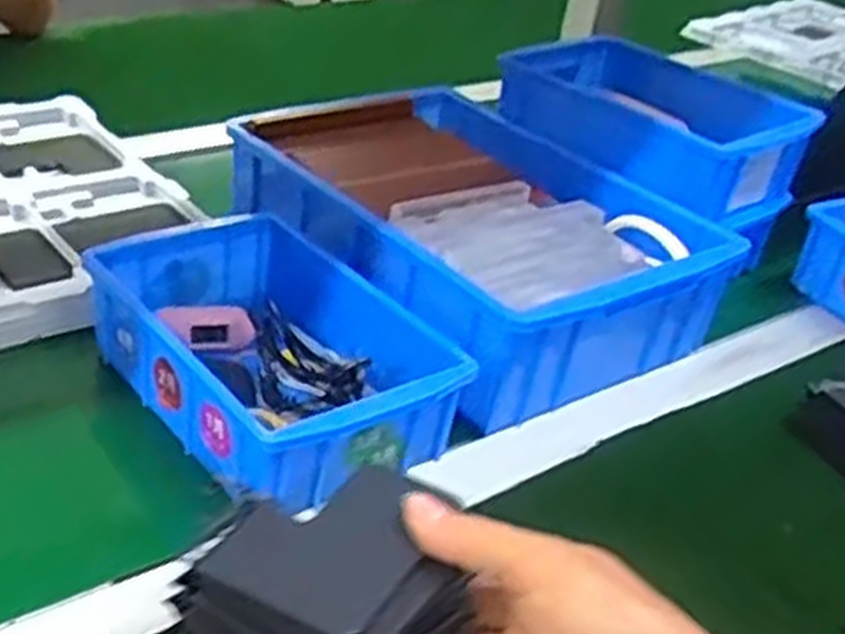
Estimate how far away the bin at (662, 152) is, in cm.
77.8
